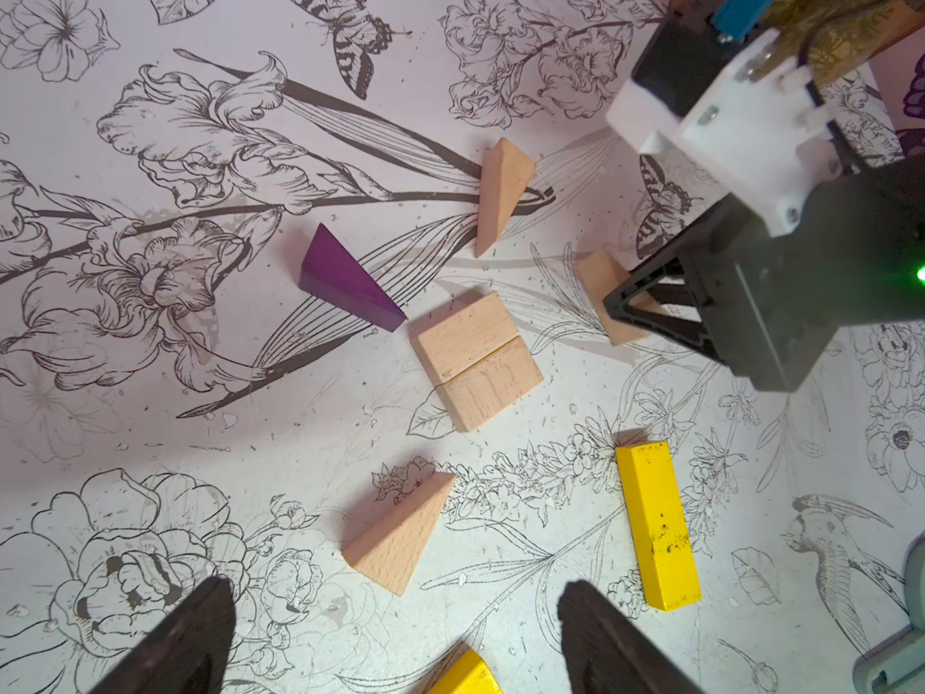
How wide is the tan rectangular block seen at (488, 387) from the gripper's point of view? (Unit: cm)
3.0

